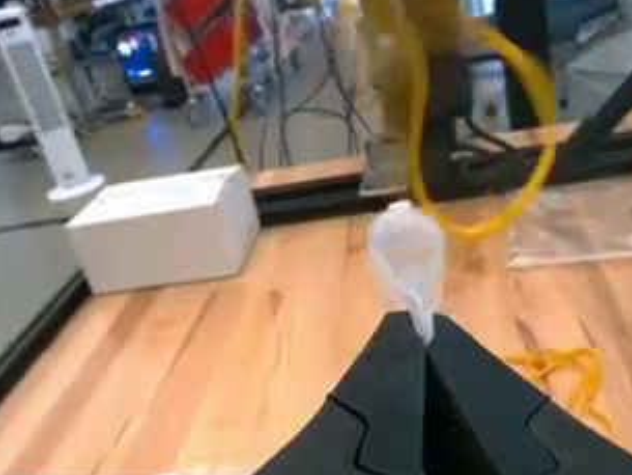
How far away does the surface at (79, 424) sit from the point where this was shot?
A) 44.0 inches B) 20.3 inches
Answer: B
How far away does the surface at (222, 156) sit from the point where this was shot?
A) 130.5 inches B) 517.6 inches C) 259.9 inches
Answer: A
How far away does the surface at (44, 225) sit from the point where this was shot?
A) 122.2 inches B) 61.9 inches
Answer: A
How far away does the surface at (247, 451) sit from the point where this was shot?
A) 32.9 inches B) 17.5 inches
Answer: B
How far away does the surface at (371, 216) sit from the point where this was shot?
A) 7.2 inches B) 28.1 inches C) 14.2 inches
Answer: B
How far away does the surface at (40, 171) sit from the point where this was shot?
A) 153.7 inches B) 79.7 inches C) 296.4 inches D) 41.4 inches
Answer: A
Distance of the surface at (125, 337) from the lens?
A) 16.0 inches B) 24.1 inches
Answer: B
